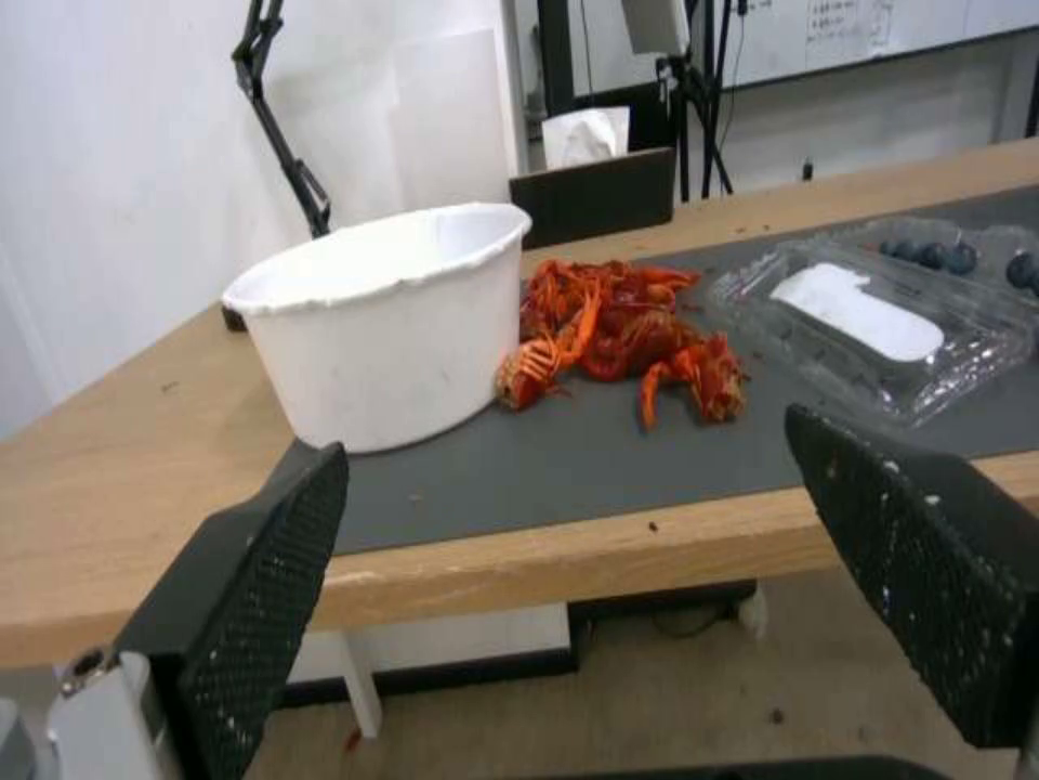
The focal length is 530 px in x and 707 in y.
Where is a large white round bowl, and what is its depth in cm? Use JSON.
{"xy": [384, 317], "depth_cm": 31.7}
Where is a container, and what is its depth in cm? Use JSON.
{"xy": [952, 252], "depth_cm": 41.6}
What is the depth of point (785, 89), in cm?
272.9
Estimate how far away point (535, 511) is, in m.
0.28
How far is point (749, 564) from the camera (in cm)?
25.1
